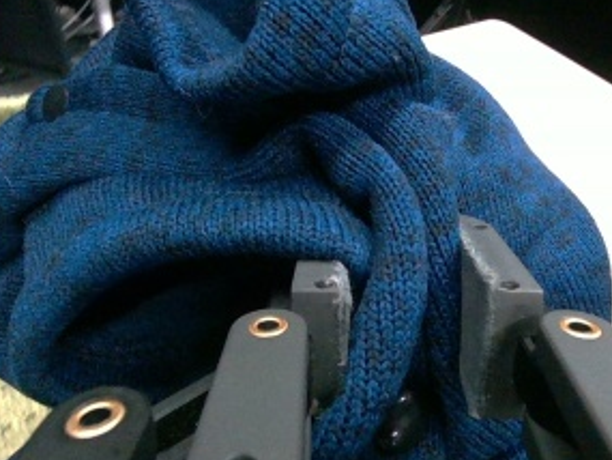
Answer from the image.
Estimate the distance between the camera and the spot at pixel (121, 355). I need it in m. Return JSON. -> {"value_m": 0.100}
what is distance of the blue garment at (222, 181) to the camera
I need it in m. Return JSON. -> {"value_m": 0.097}
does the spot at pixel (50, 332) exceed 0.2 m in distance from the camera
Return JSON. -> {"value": false}
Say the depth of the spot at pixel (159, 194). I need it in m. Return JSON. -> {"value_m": 0.096}
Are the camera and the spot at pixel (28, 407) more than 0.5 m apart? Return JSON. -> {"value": false}
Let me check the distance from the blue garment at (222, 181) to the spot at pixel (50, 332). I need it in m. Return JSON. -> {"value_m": 0.043}
